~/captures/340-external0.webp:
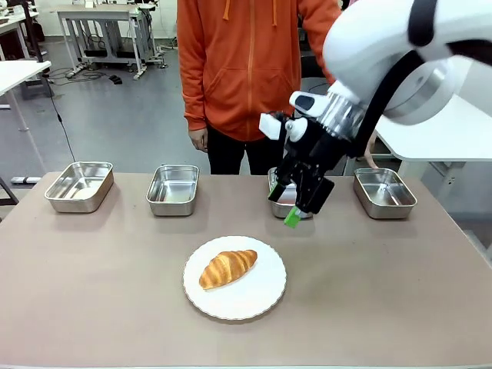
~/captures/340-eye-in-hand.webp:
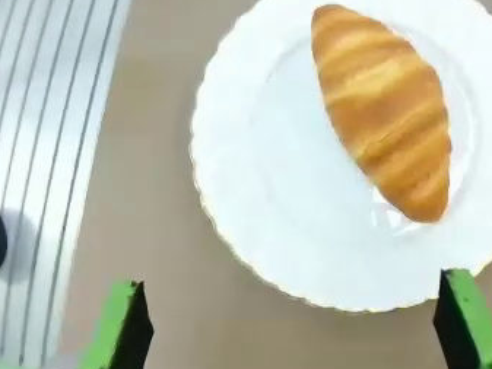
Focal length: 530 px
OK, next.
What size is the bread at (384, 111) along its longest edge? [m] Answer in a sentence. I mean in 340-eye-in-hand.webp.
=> I'd say 0.126 metres.
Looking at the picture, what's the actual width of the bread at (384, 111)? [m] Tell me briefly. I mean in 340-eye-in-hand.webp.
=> 0.068 metres, roughly.
